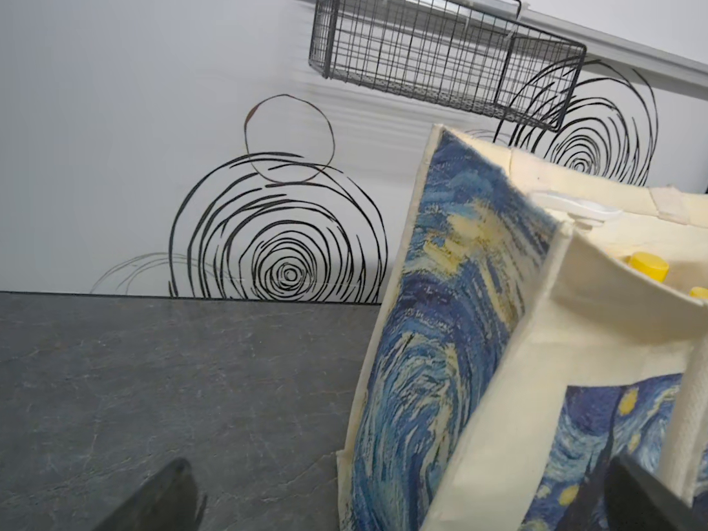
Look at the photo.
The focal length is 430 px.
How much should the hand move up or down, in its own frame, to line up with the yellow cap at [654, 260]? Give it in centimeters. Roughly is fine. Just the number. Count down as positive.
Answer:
10
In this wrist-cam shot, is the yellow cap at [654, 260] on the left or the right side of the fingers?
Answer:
right
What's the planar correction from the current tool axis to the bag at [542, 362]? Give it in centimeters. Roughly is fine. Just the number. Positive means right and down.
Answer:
(6, 5)
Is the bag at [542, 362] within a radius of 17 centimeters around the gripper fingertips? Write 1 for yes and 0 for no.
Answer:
1
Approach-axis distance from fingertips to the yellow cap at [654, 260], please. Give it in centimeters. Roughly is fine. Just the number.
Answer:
24
